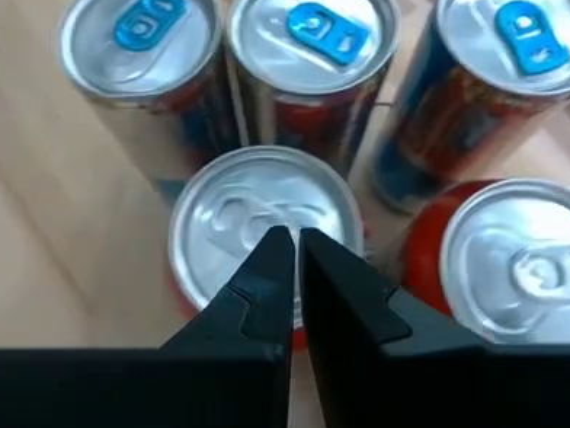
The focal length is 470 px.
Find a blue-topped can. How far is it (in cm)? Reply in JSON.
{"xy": [518, 42], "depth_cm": 13.9}
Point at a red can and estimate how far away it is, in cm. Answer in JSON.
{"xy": [521, 264], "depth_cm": 12.8}
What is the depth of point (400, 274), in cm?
14.6
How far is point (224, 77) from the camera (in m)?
0.157
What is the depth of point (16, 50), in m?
0.366
